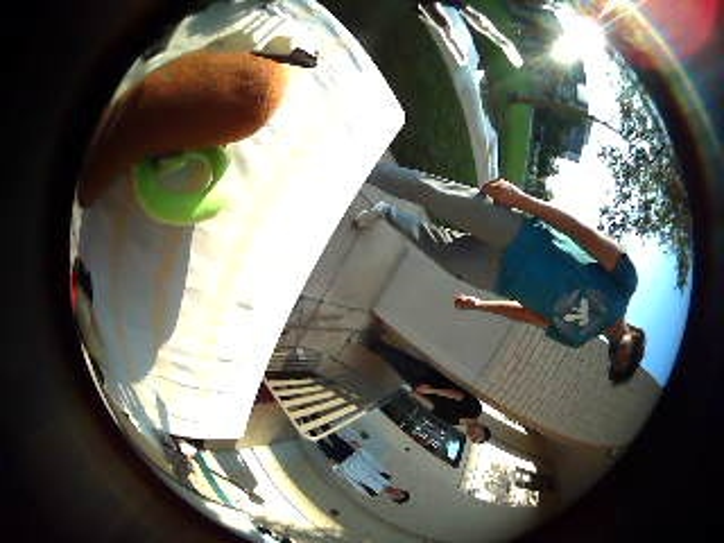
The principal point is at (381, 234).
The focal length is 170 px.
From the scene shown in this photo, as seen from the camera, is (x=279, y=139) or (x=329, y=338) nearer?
(x=279, y=139)

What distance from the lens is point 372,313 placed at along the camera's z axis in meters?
1.71

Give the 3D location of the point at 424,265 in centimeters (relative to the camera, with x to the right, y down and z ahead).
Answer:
(43.6, 14.7, 155.7)

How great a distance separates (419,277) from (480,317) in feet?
2.09

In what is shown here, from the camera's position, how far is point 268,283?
0.17 metres

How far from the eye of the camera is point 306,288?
3.467 feet

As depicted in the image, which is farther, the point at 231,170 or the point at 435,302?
the point at 435,302

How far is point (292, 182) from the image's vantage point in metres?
0.15

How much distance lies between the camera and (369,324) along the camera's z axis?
1.75 meters

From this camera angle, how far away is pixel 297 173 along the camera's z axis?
0.15 meters

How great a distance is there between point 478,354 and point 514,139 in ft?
15.76

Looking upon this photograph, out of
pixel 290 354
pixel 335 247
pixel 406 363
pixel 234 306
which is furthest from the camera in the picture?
pixel 406 363

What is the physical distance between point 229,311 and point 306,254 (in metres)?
0.11

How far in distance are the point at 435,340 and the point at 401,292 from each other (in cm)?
52.6

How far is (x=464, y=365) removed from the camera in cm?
107.3

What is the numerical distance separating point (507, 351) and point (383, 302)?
1.19m

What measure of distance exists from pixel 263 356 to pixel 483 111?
3.64 meters

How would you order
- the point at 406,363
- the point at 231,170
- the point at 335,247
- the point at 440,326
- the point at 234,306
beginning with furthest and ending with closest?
1. the point at 406,363
2. the point at 440,326
3. the point at 335,247
4. the point at 234,306
5. the point at 231,170

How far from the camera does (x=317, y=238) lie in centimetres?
19.3

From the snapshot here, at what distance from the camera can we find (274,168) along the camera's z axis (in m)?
0.13

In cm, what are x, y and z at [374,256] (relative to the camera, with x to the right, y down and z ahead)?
(-2.7, 5.7, 142.5)

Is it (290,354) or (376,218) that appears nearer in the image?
(290,354)

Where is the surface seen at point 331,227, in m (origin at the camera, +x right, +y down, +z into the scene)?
(-0.056, -0.028, 0.201)
